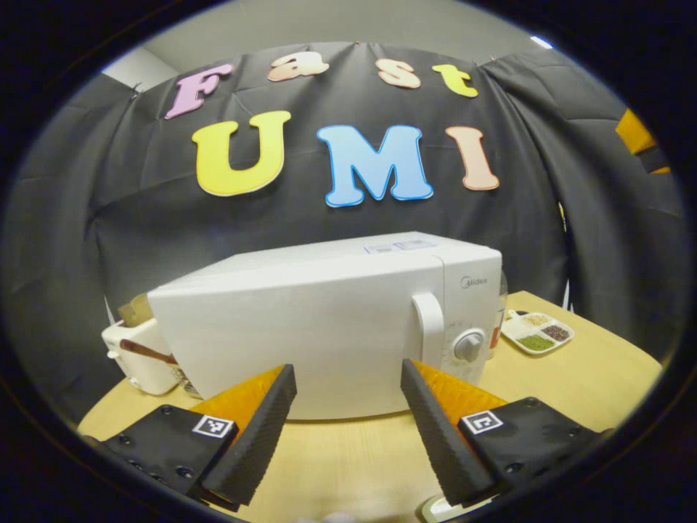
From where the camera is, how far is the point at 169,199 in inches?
22.10

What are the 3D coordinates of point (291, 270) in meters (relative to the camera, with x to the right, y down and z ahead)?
(-0.058, 0.010, 0.231)

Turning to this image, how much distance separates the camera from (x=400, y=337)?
232mm

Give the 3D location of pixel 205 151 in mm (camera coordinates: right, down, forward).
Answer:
(-473, -418, 581)

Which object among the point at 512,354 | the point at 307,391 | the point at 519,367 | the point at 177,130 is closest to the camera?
the point at 307,391

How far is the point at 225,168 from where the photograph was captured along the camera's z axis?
0.603m

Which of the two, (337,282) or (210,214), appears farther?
(210,214)

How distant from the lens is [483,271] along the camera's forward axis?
22.2cm

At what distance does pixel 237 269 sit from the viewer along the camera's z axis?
280 millimetres

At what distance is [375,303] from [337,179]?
21.81 inches

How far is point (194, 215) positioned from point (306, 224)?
0.360m

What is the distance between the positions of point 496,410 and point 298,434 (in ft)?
1.023

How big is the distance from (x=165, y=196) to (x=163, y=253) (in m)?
0.213

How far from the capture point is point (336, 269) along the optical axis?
0.222 meters

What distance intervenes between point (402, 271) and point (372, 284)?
3.3 cm

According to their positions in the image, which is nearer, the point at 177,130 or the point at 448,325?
the point at 448,325

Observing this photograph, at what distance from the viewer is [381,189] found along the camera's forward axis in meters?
0.682

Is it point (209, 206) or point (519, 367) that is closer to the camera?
point (519, 367)

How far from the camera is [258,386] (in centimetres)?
10.6

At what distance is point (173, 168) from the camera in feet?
1.825

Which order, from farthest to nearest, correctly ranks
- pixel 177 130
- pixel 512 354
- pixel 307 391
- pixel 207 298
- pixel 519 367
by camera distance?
pixel 177 130 → pixel 512 354 → pixel 519 367 → pixel 307 391 → pixel 207 298

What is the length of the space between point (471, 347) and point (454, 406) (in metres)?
0.181

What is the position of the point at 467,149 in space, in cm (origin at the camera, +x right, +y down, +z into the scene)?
(45.2, -48.2, 70.4)
